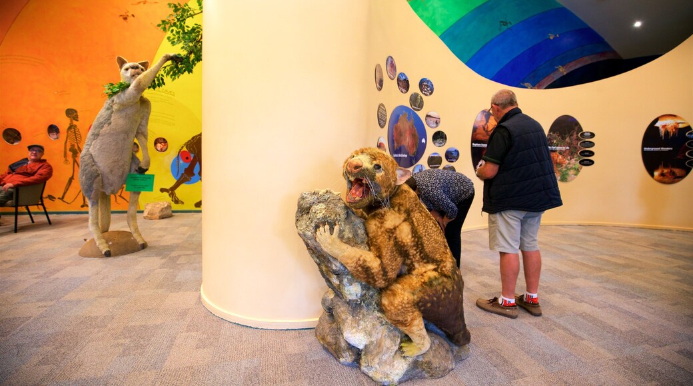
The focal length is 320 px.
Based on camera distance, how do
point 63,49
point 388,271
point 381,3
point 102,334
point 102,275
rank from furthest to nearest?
point 63,49
point 381,3
point 102,275
point 102,334
point 388,271

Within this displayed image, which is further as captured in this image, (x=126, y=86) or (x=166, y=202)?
(x=166, y=202)

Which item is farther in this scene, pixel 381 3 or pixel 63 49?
pixel 63 49

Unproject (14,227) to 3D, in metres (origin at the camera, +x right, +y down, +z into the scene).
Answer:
(-5.04, 0.52, 4.82)

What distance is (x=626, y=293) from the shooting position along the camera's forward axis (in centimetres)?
291

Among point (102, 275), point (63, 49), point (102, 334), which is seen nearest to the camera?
point (102, 334)

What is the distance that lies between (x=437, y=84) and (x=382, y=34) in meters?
1.67

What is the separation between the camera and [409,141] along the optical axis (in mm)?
4562

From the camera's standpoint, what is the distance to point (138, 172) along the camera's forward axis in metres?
3.84

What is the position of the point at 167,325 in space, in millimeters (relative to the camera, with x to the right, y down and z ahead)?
(-1188, 883, 2111)

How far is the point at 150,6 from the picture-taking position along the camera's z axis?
6.07m

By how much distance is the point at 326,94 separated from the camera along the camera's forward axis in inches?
78.4

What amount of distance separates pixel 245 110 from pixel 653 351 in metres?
2.93

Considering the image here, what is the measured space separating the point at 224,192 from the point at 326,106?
88 cm

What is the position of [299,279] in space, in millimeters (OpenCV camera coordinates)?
(-304, 562, 2057)

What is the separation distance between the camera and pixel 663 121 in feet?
19.8

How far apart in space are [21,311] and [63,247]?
1.99 metres

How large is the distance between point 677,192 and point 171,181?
9824 mm

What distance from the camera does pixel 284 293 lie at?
2055 mm

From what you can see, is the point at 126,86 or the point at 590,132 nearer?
the point at 126,86

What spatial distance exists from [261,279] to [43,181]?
5047 millimetres

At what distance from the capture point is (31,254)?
358 cm

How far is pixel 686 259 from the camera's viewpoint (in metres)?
4.07
